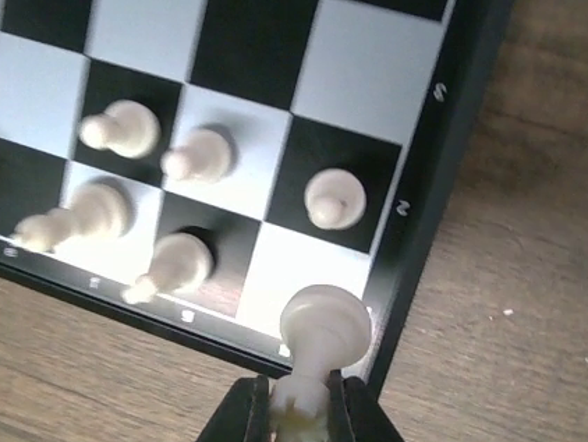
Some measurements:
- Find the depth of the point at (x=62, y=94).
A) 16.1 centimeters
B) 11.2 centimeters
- A)
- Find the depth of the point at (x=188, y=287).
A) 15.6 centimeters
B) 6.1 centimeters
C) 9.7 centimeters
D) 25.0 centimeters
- A)
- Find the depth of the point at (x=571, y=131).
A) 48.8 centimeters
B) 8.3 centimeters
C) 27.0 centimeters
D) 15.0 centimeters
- D)
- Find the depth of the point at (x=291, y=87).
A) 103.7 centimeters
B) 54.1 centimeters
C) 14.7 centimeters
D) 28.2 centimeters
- C)
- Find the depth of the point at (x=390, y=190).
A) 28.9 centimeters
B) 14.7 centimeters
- B)
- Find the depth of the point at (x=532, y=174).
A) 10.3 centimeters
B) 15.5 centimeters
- B)
